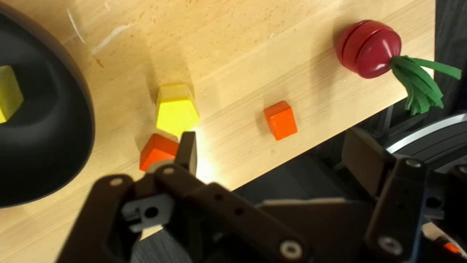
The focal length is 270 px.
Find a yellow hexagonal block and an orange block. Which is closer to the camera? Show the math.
Yellow hexagonal block: at (176, 111), depth ≈ 25.8 cm
Orange block: at (281, 120), depth ≈ 31.1 cm
Compare the depths: 25.8 < 31.1
Answer: yellow hexagonal block
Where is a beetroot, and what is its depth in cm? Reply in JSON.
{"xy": [369, 49], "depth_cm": 25.4}
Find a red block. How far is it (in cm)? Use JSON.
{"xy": [158, 151], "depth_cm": 28.9}
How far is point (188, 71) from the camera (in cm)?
27.8
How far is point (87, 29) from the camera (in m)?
0.241
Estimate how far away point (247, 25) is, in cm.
26.8
